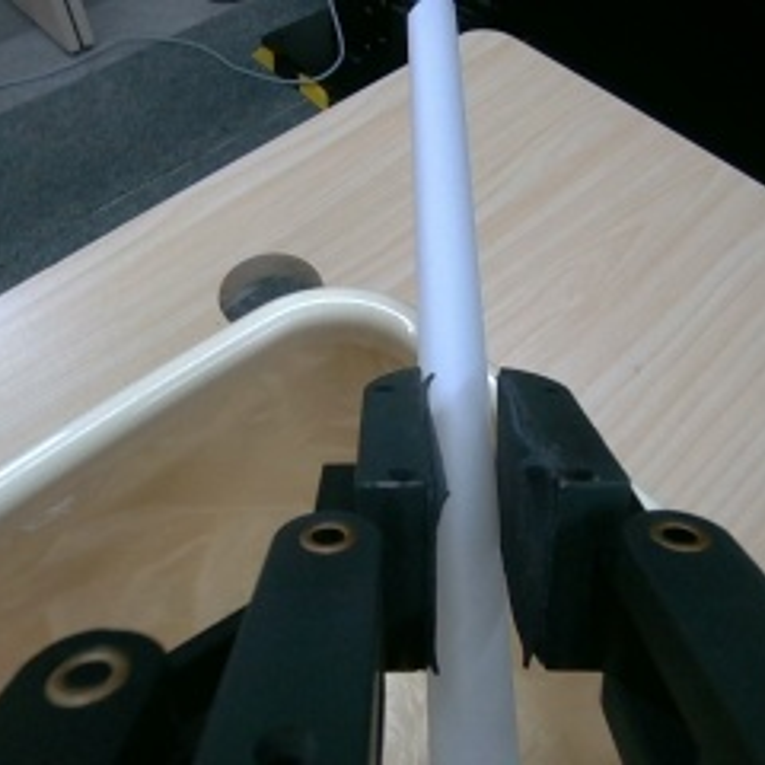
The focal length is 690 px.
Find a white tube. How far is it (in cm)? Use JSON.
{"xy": [470, 699], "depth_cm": 8.4}
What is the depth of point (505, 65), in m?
0.43
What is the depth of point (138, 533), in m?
0.15
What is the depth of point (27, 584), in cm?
13.5
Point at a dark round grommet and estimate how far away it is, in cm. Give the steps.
Pixel: (275, 275)
Edge pixels: (219, 298), (308, 262)
Apparent size = sqrt((308 - 219)^2 + (298 - 262)^2) = 96 px
Actual size: about 4.6 cm
Depth = focal length * actual size / apparent size = 690 * 4.6 / 96 = 33.1 cm
